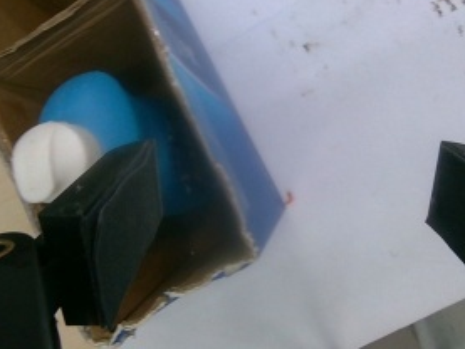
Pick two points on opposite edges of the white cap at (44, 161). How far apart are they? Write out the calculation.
Real size: about 3.2 cm
Edges: (17, 186), (82, 128)
Size in the image = sqrt((82 - 17)^2 + (186 - 128)^2) = 87 px
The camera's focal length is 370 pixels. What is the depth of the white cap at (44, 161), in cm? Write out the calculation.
Distance from the camera = focal length * real size / size in the image = 370 * 3.2 / 87 = 13.6 cm
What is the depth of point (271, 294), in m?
0.328
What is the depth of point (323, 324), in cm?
32.2
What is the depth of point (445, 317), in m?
0.434
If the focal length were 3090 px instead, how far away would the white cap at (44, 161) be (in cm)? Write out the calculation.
Distance from the camera = focal length * real size / size in the image = 3090 * 3.2 / 87 = 113.7 cm
